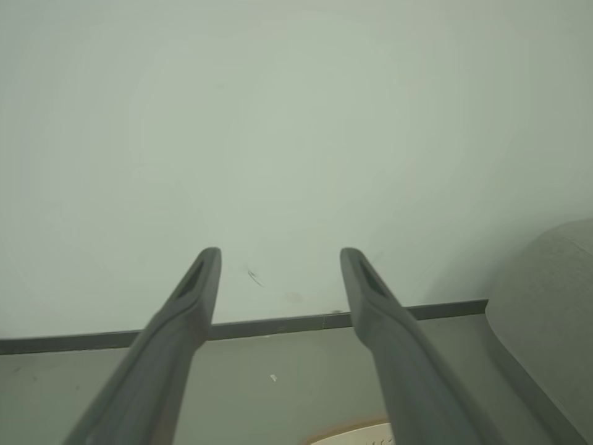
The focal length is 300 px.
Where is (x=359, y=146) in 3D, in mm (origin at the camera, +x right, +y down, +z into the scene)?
(105, -127, 501)

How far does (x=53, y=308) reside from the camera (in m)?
0.58

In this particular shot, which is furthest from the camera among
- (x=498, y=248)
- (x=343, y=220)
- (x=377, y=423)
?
(x=498, y=248)

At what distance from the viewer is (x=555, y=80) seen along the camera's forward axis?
0.48 m

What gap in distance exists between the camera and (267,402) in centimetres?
54.9

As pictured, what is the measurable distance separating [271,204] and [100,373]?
47.2cm

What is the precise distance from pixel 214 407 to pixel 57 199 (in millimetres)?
449

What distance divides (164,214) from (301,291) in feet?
1.04

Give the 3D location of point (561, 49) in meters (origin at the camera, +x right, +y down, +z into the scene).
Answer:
(0.420, -0.273, 0.460)

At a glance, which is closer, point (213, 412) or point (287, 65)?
point (287, 65)

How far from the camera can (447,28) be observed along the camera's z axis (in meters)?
0.43

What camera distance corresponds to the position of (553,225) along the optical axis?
65.2 centimetres

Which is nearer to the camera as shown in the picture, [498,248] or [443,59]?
[443,59]

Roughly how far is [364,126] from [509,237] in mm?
430

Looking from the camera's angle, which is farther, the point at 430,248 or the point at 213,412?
the point at 430,248

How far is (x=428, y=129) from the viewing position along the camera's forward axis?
503 millimetres

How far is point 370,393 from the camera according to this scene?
0.57 meters

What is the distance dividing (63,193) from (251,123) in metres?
0.33

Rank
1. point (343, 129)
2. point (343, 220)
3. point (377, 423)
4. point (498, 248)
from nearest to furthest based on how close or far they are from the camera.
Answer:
point (377, 423), point (343, 129), point (343, 220), point (498, 248)

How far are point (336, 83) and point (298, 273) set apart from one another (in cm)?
36.5

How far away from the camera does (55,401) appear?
1.702ft

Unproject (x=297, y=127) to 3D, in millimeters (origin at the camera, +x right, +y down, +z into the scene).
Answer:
(1, -149, 472)

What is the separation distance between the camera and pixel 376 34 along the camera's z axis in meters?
0.42
